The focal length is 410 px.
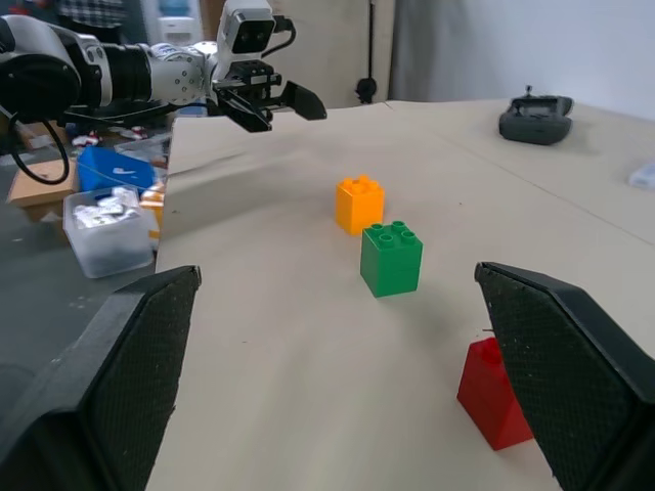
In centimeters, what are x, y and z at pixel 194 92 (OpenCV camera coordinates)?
(-13.1, -15.6, 41.4)

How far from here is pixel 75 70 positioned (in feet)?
1.059

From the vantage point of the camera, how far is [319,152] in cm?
53.3

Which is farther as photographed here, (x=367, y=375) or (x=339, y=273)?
(x=339, y=273)

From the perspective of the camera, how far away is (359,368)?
21.9 centimetres

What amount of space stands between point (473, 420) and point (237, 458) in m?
0.109

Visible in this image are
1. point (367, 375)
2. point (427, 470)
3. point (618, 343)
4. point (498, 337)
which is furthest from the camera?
point (367, 375)

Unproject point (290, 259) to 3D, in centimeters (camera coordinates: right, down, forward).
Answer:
(-2.5, 1.1, 31.6)

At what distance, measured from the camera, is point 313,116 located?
45.7cm

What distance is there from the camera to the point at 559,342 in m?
0.071

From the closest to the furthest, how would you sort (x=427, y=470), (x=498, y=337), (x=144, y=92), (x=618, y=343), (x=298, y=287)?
(x=618, y=343) < (x=498, y=337) < (x=427, y=470) < (x=298, y=287) < (x=144, y=92)

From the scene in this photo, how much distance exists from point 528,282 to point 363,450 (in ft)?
0.421

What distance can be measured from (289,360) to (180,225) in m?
0.195

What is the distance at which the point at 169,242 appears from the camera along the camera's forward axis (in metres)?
0.339

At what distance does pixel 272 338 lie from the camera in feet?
0.787

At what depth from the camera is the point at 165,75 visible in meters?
0.388

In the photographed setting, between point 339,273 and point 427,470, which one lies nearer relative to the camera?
point 427,470

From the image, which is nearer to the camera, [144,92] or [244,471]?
[244,471]

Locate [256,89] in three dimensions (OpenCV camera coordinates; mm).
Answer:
(-68, -161, 419)

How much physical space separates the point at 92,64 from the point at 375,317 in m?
0.314

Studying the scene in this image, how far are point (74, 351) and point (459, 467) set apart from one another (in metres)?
0.164

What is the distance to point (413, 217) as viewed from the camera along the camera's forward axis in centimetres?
37.4

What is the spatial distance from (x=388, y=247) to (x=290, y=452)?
13.3 cm
